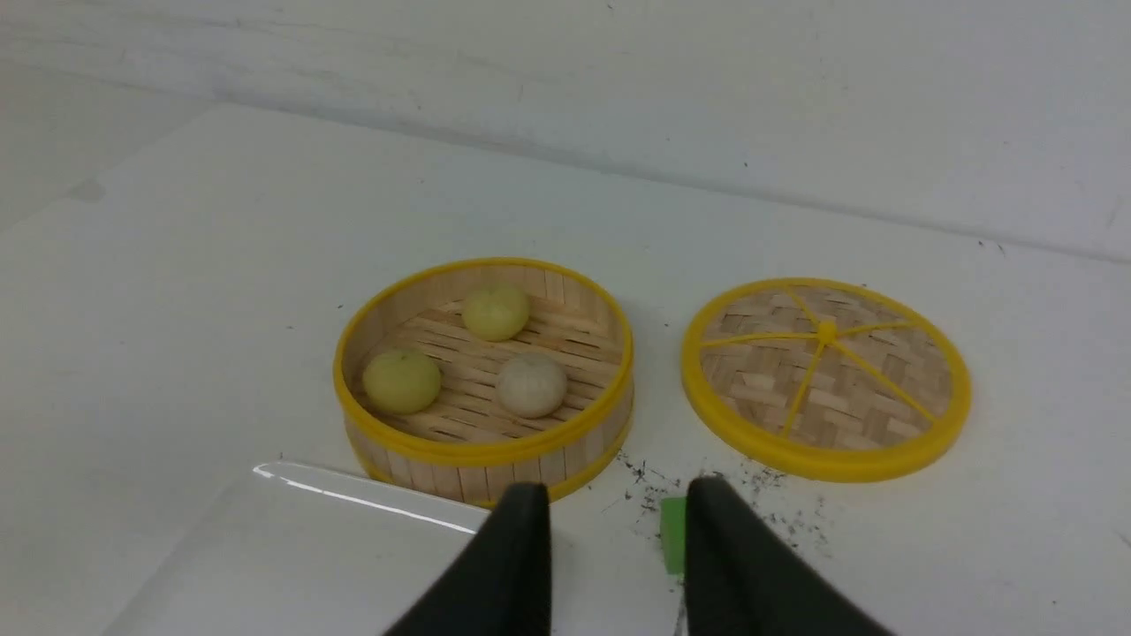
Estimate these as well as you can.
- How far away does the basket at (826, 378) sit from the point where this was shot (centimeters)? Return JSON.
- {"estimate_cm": 61}
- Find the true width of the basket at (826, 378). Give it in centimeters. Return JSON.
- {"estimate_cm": 22}
